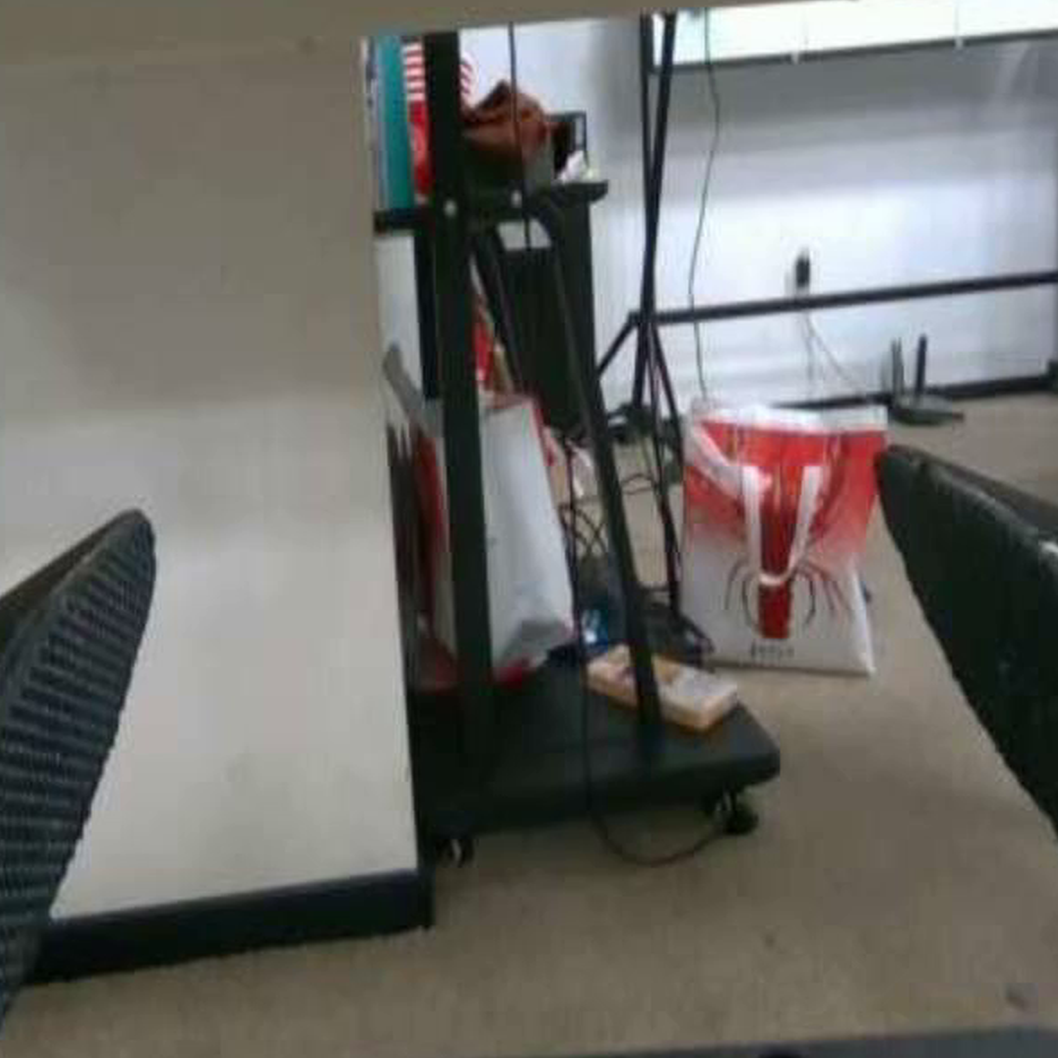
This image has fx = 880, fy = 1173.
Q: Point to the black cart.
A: column 578, row 728
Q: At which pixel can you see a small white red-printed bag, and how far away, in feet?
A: column 780, row 540, 4.3 feet
